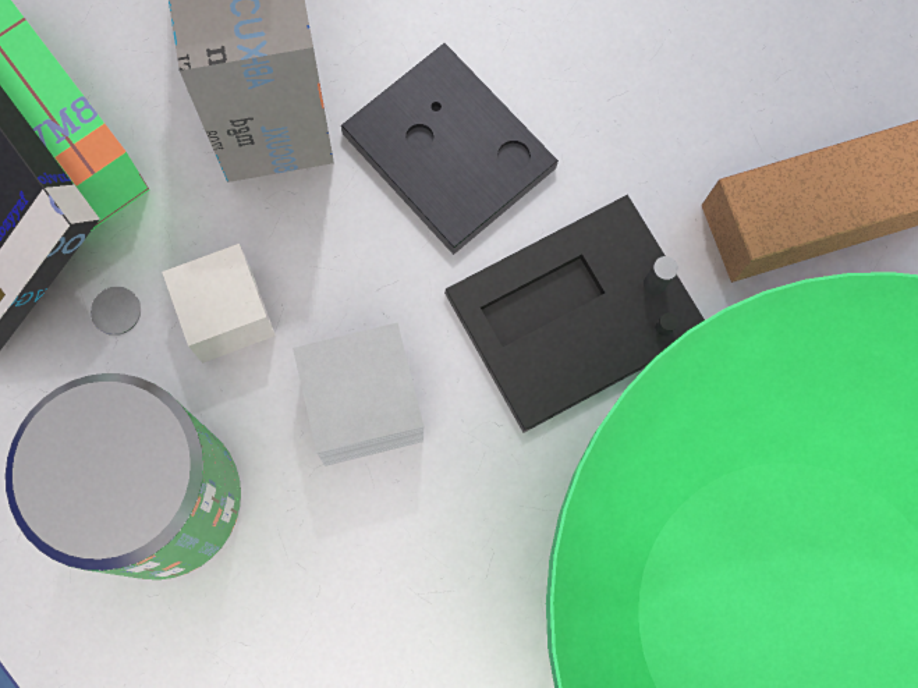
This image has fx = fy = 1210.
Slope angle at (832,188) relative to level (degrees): 0 deg
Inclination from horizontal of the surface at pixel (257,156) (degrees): 90 deg
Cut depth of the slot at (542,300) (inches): 0.3 in
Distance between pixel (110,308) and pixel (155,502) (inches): 6.2 in
